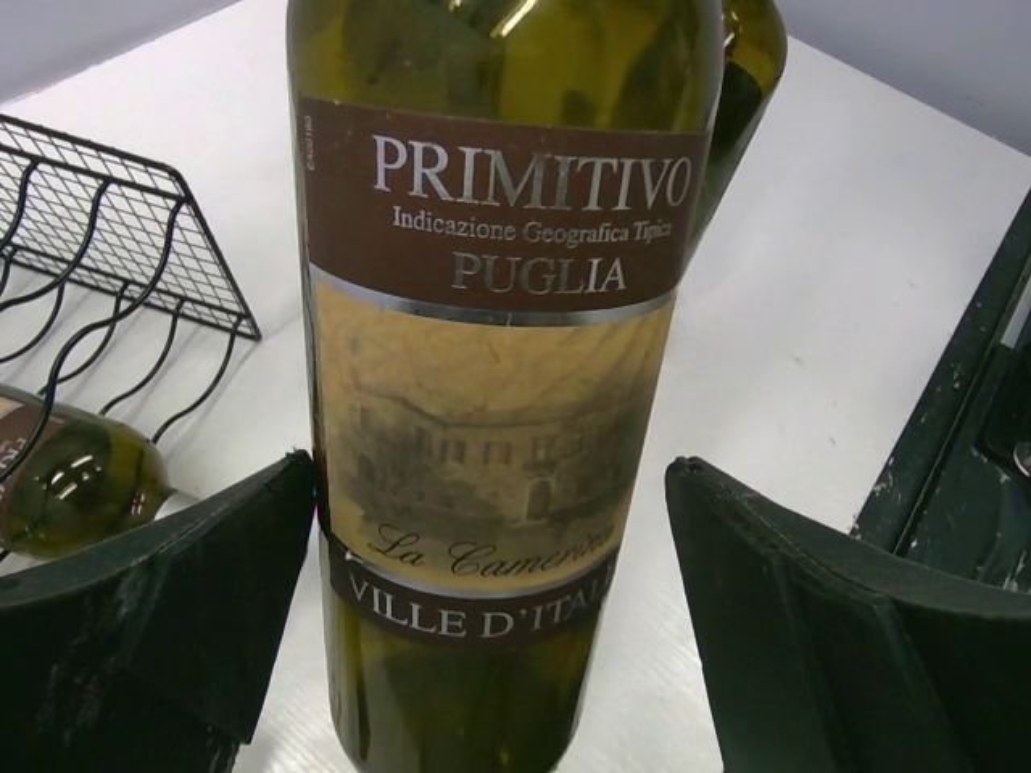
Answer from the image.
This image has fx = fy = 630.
End to end, the brown label near (459,213) spans about 0.060 metres.
Of the wine bottle near (757,36) and the brown label near (459,213), the one with the larger depth is the wine bottle.
